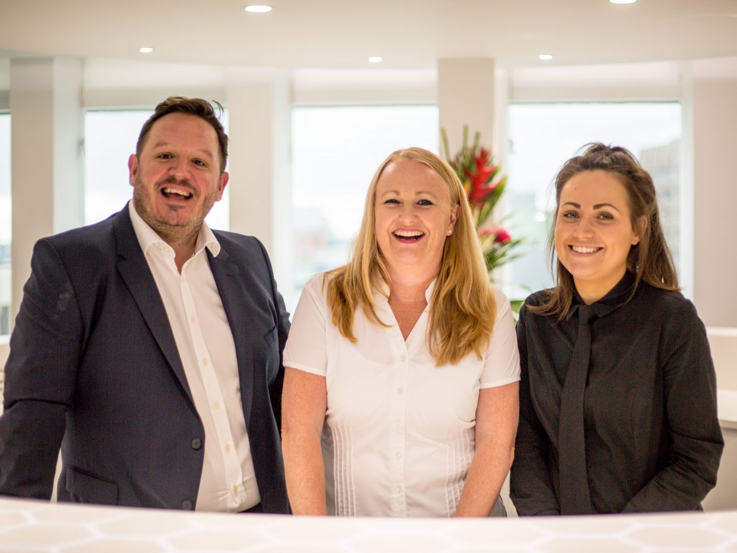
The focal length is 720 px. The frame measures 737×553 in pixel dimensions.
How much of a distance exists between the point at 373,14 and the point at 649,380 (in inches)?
110

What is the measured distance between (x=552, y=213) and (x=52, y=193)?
494 centimetres

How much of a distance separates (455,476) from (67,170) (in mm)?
5394

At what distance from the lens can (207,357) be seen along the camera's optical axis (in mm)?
1859

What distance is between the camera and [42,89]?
19.7 feet

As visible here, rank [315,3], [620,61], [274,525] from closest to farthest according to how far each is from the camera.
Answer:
[274,525] → [315,3] → [620,61]

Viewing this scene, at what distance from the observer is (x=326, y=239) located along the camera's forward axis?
6.67 m

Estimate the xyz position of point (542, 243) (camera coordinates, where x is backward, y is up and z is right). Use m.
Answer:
(-6.17, 0.28, 1.49)

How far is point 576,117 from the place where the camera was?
6.11 m

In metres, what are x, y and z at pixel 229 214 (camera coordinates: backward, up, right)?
(-6.03, 0.52, -1.15)

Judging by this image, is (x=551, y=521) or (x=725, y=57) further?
(x=725, y=57)

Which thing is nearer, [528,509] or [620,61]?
[528,509]

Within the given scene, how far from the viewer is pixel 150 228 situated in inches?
75.8

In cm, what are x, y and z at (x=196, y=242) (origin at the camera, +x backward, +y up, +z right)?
(-203, 9, -48)

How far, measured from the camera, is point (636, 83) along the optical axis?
5926 millimetres

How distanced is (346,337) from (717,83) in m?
4.89

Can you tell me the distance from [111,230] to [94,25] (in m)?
2.86

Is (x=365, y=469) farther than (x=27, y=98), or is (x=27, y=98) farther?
(x=27, y=98)

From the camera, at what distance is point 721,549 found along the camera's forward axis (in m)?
0.85

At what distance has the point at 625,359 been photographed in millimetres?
1775

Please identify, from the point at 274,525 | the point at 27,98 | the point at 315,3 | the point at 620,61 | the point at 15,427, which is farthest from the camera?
the point at 27,98

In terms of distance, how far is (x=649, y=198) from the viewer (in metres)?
1.93

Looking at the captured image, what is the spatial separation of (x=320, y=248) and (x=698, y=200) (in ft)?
10.5
